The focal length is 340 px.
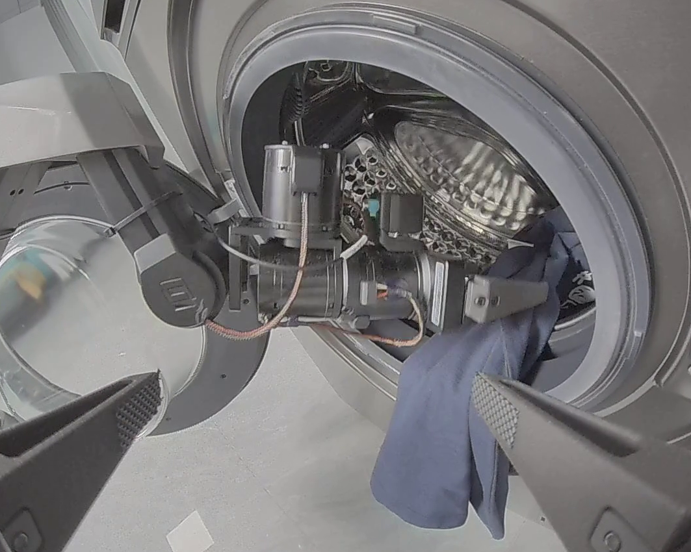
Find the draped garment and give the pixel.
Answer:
(445,436)

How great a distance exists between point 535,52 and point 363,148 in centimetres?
48.7

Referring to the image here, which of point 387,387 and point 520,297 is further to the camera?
point 387,387

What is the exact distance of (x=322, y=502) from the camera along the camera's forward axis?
551 mm

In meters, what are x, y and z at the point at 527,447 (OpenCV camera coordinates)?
(0.049, 0.048, 0.083)

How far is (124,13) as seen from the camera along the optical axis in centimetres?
21.0

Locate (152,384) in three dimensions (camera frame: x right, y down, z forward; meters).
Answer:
(-0.058, 0.036, 0.095)

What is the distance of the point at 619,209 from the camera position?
0.10m

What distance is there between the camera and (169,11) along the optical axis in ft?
0.55

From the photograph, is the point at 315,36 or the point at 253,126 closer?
the point at 315,36

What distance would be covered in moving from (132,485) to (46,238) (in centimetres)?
72.5

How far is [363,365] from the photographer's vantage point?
428 mm

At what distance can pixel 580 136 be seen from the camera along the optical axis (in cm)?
8.9

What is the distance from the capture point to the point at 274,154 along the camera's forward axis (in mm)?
203

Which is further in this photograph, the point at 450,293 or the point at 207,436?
the point at 207,436

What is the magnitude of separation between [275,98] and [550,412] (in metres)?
0.25

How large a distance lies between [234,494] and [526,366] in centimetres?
62.4

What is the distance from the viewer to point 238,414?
78.2 centimetres
